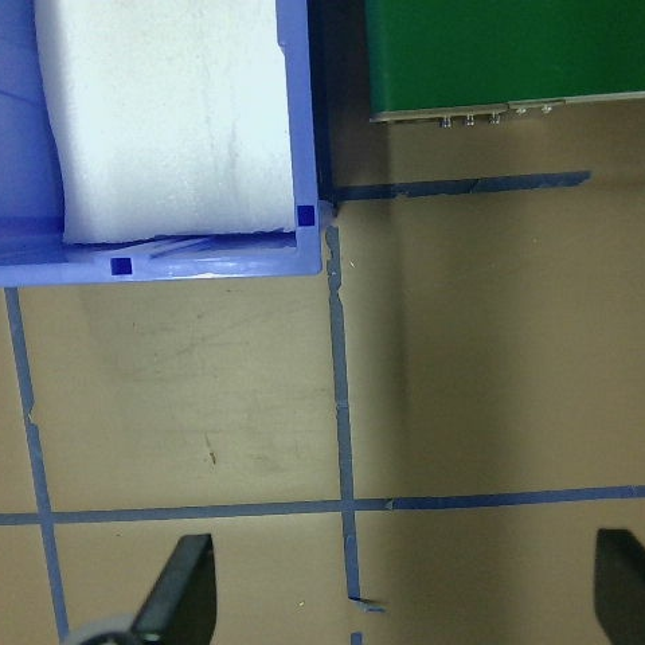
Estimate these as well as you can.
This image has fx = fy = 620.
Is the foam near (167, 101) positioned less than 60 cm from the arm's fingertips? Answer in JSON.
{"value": true}

